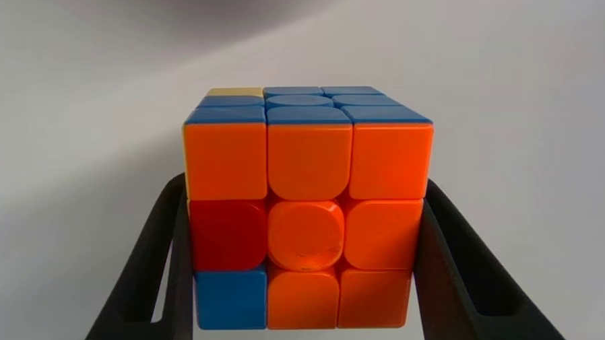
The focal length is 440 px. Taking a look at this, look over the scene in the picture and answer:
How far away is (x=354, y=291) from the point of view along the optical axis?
0.121 meters

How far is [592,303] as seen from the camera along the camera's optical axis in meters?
0.277

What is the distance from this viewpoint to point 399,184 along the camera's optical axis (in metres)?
0.111

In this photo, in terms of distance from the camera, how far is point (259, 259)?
0.376 feet

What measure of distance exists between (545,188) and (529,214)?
0.017 metres

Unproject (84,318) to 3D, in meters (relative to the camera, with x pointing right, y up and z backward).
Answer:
(-0.103, -0.070, -0.193)

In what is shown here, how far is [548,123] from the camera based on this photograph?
0.838ft

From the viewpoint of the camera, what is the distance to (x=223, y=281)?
116mm

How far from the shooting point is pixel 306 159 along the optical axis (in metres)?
0.107

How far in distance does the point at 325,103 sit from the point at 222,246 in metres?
0.050

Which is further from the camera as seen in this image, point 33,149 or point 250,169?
point 33,149

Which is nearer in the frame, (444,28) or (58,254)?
(58,254)

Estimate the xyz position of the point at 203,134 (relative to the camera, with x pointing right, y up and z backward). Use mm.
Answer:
(-24, 8, -103)

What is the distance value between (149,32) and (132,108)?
0.034 metres

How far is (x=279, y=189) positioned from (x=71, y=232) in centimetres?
13.0

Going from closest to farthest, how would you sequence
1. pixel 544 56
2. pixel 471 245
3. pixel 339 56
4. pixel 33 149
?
pixel 471 245 → pixel 33 149 → pixel 339 56 → pixel 544 56

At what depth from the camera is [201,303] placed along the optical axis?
0.386ft

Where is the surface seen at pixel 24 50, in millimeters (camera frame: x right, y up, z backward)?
(-117, 51, -178)

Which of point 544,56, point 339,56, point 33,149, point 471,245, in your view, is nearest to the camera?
point 471,245

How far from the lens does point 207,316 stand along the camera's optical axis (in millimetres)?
119

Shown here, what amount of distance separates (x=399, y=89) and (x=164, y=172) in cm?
12.4

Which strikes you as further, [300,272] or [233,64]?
[233,64]

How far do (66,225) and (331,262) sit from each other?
0.136m
